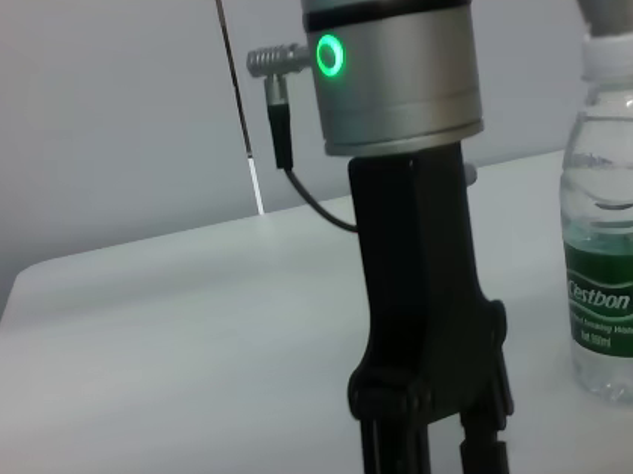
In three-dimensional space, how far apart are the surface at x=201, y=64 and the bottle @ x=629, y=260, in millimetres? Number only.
487
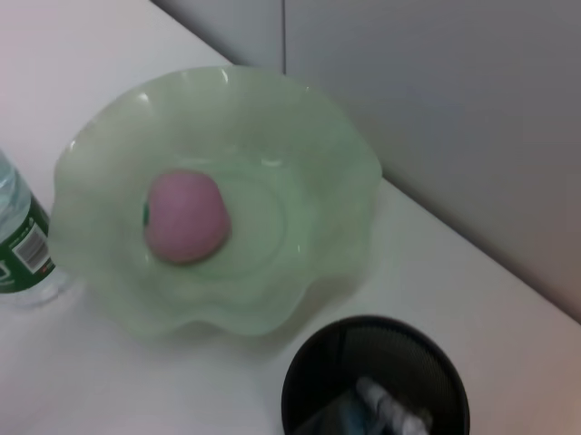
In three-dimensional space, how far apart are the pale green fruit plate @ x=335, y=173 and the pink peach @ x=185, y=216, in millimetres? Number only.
113
